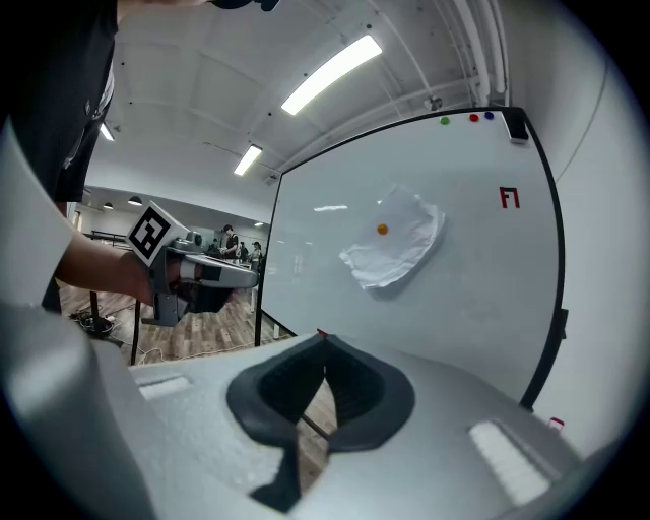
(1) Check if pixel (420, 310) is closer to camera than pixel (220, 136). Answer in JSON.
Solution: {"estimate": true}
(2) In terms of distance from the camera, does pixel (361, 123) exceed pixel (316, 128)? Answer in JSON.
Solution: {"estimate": false}
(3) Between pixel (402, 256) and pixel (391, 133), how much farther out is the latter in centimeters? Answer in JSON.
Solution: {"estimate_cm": 6.3}
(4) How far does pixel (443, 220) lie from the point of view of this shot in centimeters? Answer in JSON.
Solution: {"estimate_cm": 31.8}
